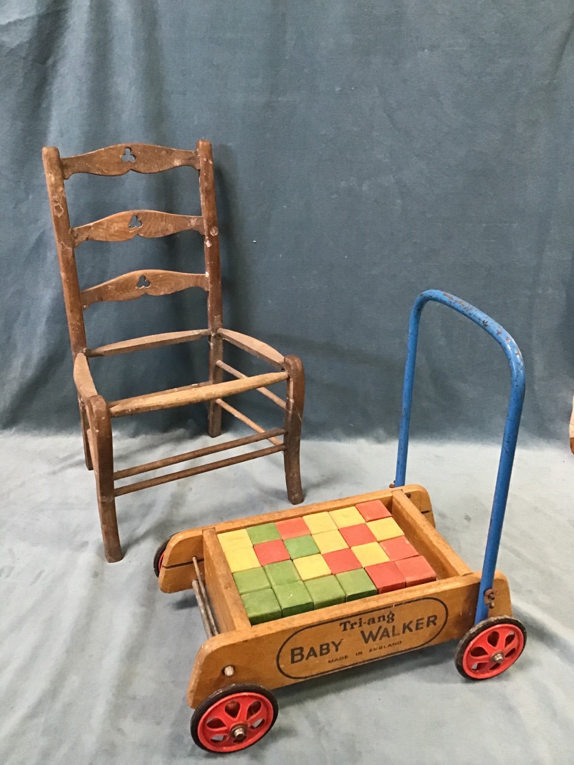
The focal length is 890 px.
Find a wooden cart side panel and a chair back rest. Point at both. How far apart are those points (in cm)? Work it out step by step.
Wooden cart side panel: pixel (341, 636), depth ≈ 109.8 cm
Chair back rest: pixel (133, 228), depth ≈ 146.7 cm
Offset across the image ≈ 65.0 cm
Depth offset = 146.7 − 109.8 = 36.9 cm
Total distance = √(offset across the image² + depth offset²) = √(65.0² + 36.9²) = 74.7 cm
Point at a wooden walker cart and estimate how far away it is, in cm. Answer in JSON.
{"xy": [346, 623], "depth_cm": 109.3}
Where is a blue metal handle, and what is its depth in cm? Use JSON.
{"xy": [510, 420], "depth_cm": 102.2}
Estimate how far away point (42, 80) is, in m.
1.452
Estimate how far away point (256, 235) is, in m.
1.580
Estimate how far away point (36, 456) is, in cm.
164.5
